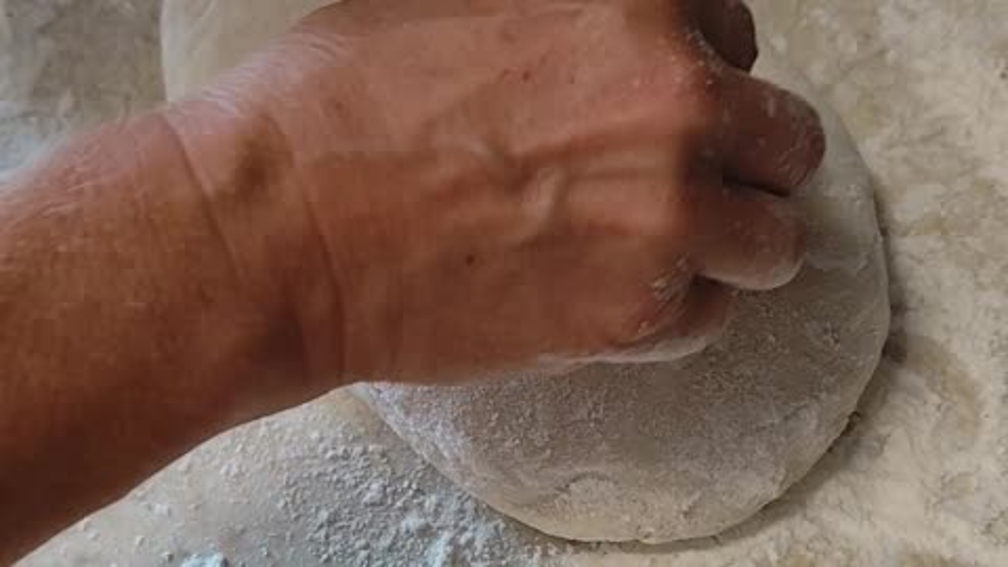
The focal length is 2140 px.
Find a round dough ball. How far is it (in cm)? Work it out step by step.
Location: (679, 406)
Endpoints: (481, 498), (885, 288)
Span in the image = √((885 − 481)² + (498 − 288)²) = 455 px
Actual span ≈ 9.5 cm
Depth = focal length × actual span ÷ span in the image = 2140 × 9.5 ÷ 455 = 44.7 cm
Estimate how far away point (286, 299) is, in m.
0.378
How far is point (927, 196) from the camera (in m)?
0.466
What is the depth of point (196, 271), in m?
0.374
